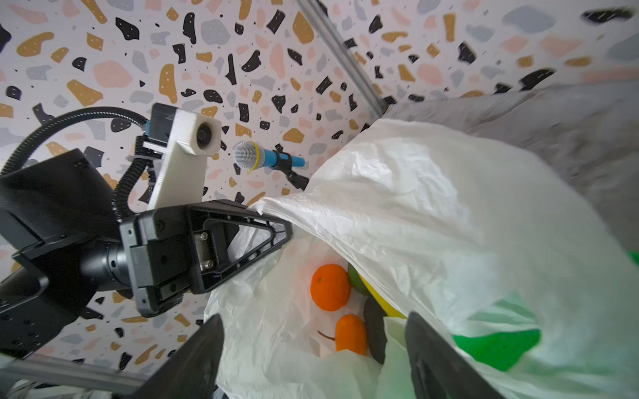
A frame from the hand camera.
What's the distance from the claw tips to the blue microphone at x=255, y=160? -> approx. 34.9 cm
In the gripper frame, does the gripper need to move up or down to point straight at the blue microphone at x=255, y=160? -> down
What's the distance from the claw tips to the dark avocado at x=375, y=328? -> approx. 24.8 cm
